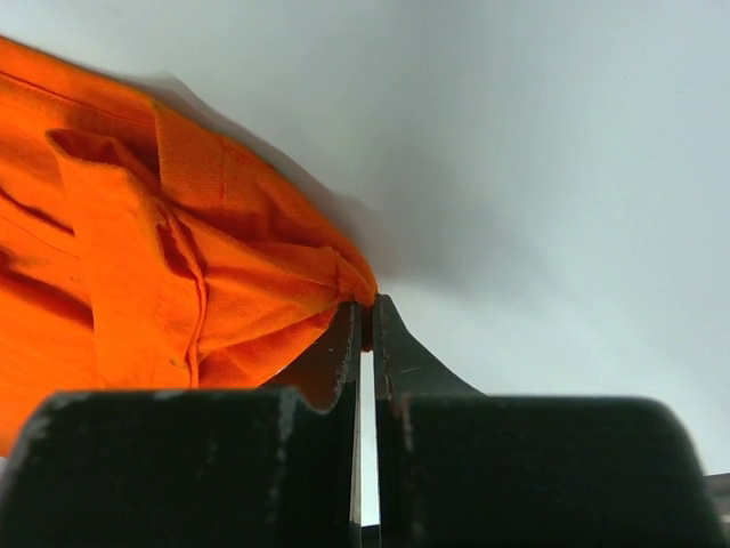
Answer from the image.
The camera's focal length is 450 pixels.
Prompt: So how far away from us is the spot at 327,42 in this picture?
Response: 11.5 centimetres

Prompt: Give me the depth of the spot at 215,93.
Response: 13.3 centimetres

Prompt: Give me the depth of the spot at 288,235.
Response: 14.7 centimetres

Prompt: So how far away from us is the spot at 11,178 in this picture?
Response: 16.3 centimetres

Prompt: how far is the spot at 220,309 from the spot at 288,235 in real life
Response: 4.0 centimetres

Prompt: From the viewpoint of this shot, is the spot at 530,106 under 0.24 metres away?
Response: Yes

